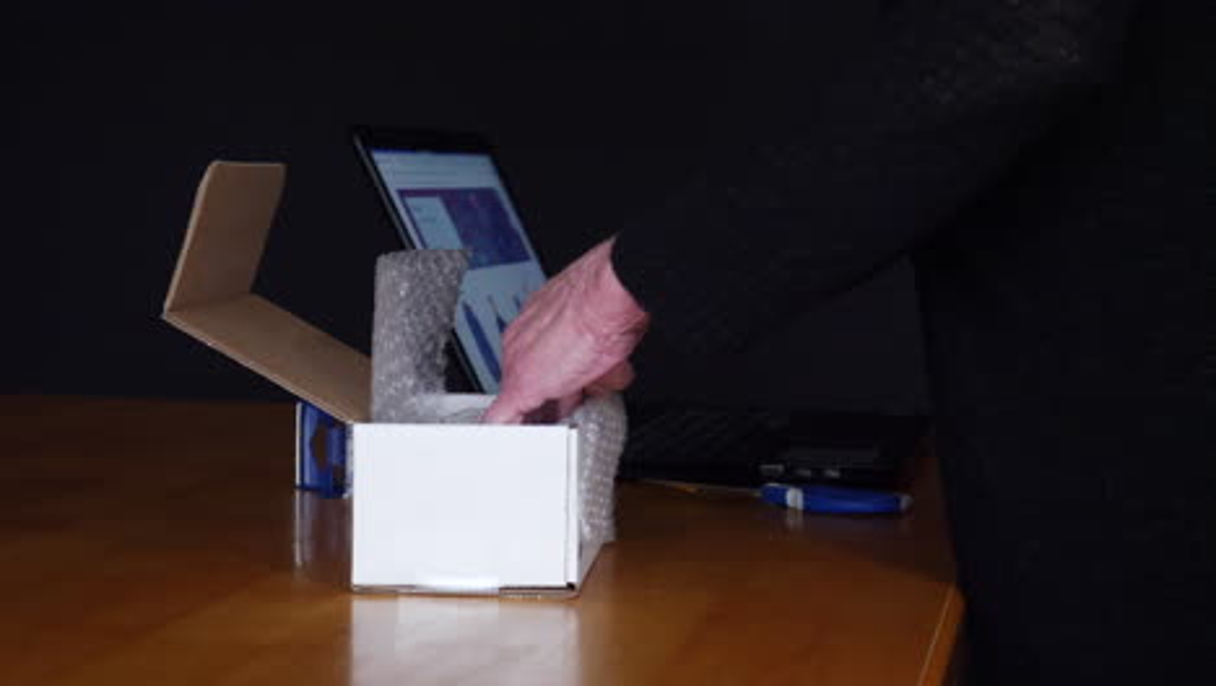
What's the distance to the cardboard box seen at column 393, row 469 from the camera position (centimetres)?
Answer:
Estimated at 159.4 centimetres.
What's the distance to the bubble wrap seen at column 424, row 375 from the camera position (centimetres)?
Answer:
Estimated at 171.4 centimetres.
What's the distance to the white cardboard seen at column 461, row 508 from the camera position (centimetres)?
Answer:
Estimated at 159.7 centimetres.
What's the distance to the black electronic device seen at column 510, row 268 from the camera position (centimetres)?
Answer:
Estimated at 222.9 centimetres.
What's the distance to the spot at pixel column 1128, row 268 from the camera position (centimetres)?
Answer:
Estimated at 154.1 centimetres.
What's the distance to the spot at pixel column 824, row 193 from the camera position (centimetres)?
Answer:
Estimated at 152.7 centimetres.
